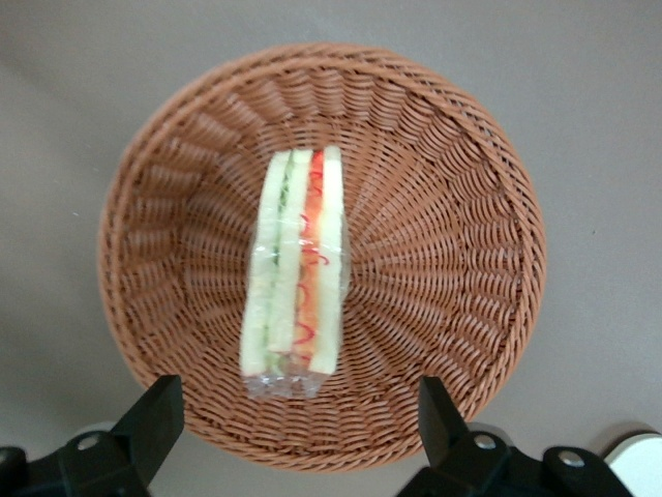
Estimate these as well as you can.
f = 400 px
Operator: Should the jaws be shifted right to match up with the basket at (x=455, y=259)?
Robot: Yes
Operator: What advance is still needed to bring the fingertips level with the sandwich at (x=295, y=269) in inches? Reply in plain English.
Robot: Along the tool axis, the sandwich at (x=295, y=269) sits beyond the tool tip by 2.3 inches.
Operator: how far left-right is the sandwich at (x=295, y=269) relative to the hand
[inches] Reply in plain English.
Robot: Centering the tool tip on the sandwich at (x=295, y=269) calls for a sideways translation of 0.3 inches to the left.
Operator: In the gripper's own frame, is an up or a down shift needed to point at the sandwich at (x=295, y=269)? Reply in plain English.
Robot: To aim directly at the sandwich at (x=295, y=269), the end effector must shift, in its own frame, up.
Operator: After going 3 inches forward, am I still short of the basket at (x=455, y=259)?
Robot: Yes
